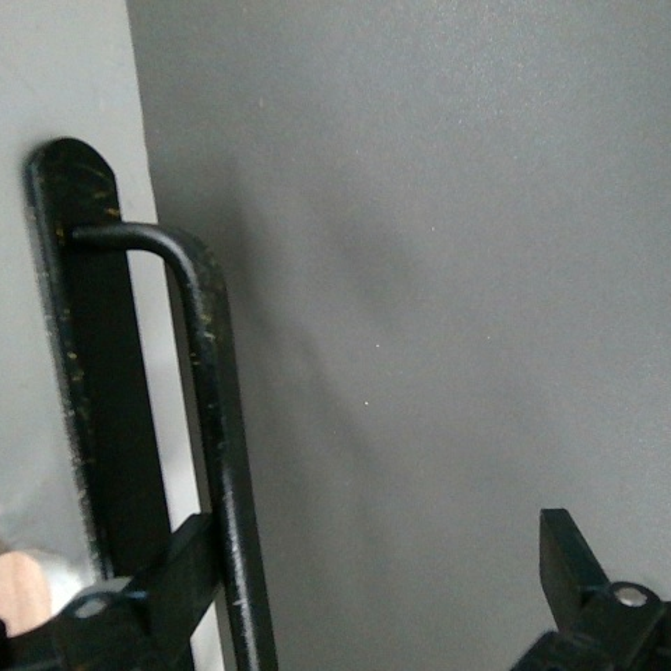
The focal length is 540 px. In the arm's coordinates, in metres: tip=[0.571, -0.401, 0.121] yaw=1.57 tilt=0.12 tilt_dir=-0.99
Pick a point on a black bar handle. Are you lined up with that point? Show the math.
Black bar handle: at (211, 420)
Where the gripper would land: (422, 419)
Offset right in the image: about -0.039 m
Offset up in the image: about 0.047 m
Image right, in the arm's axes = (cos(yaw), sin(yaw)) = (cos(1.57), sin(1.57)) = (0.001, 1.000)
Image up, in the arm's axes = (-sin(yaw), cos(yaw)) = (-1.000, 0.001)
Move = offset right * image right + offset up * image up = -0.039 * (0.001, 1.000) + 0.047 * (-1.000, 0.001) = (-0.047, -0.039) m
Goal = tip + move = (0.571, -0.401) + (-0.047, -0.039) = (0.524, -0.440) m
Distance to move = sqrt((-0.047)^2 + (-0.039)^2) = 0.061 m
Lined up (within 0.02 m)? 0.061 >= 0.02, so no
